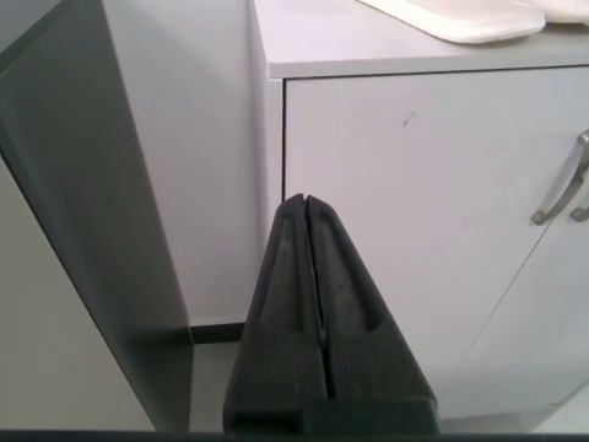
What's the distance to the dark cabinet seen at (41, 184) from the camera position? 8.3 inches or so.
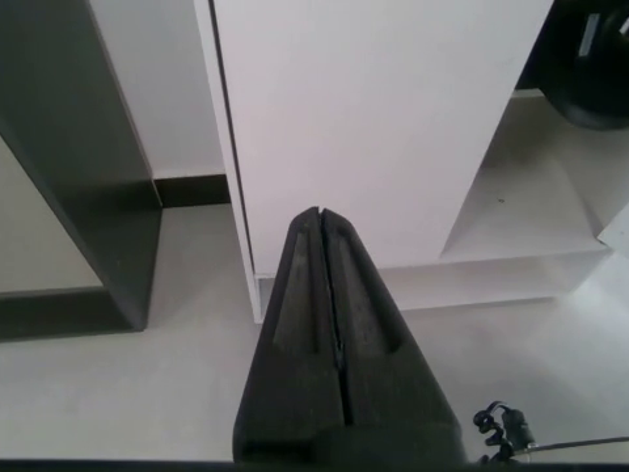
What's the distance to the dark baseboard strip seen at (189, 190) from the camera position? 21.9 inches or so.
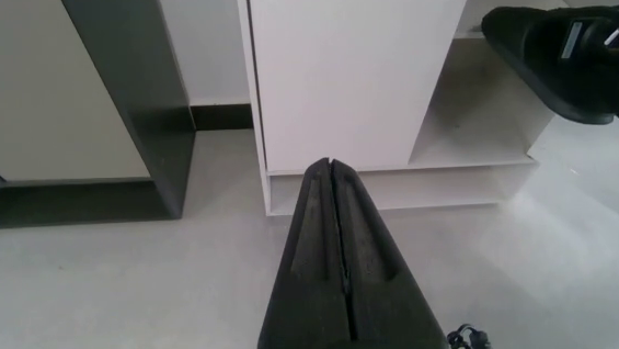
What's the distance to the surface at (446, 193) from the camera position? 21.2 inches or so.
